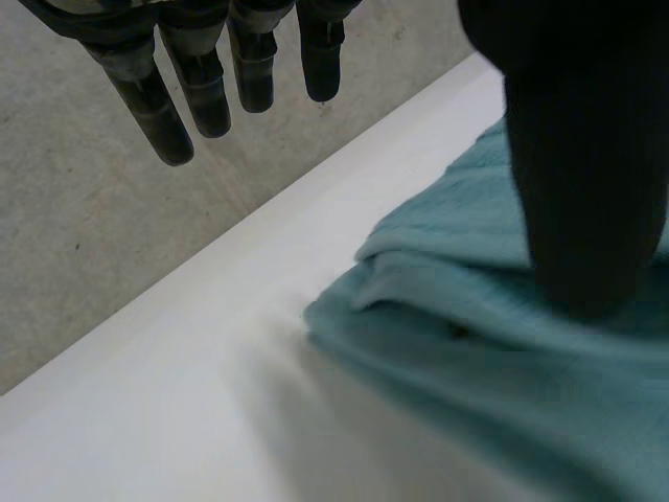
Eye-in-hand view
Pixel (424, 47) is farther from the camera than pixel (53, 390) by 32.6 cm.
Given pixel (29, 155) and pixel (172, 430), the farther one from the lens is pixel (29, 155).
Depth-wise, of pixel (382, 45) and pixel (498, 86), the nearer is pixel (498, 86).
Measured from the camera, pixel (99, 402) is 35.5 cm away.
